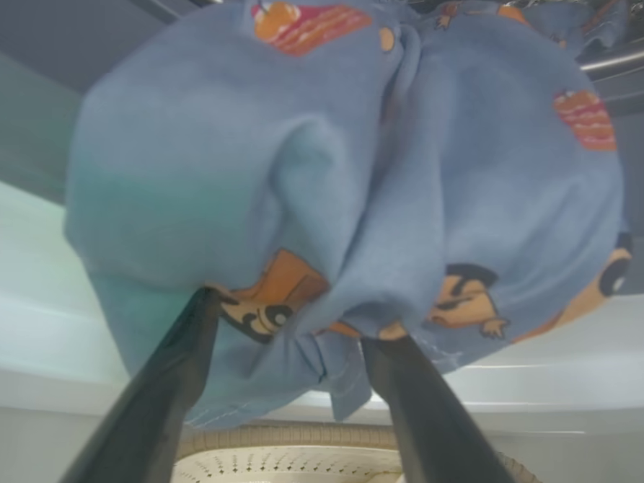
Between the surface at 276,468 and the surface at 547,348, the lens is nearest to the surface at 547,348.
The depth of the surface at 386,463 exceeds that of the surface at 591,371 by 11.6 cm.
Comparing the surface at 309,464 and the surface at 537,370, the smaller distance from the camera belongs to the surface at 537,370.
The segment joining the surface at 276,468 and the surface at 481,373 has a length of 22.2 cm.
